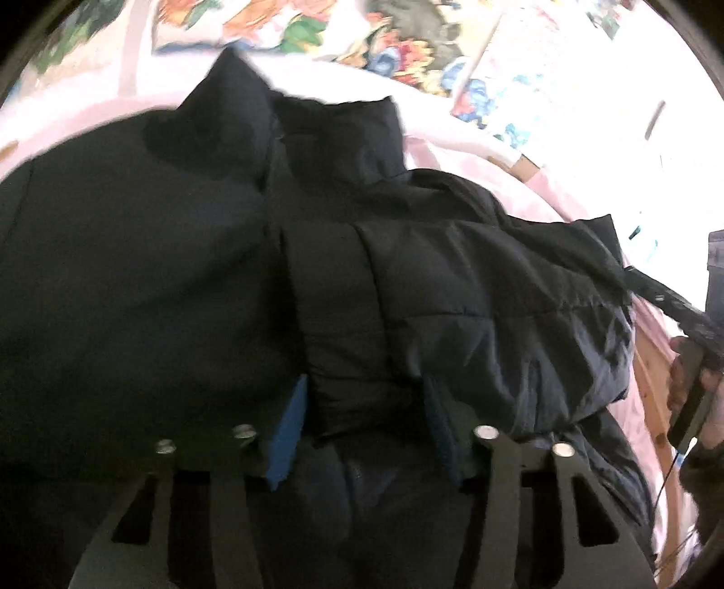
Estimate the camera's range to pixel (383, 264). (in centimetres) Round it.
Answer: ~11 cm
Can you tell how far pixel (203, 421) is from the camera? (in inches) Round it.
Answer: ~4 in
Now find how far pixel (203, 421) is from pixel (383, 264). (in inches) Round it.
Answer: ~4 in
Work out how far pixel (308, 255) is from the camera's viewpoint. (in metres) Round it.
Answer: ~0.11 m
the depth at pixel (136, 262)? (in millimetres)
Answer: ~100 mm
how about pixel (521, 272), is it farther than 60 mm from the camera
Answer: yes
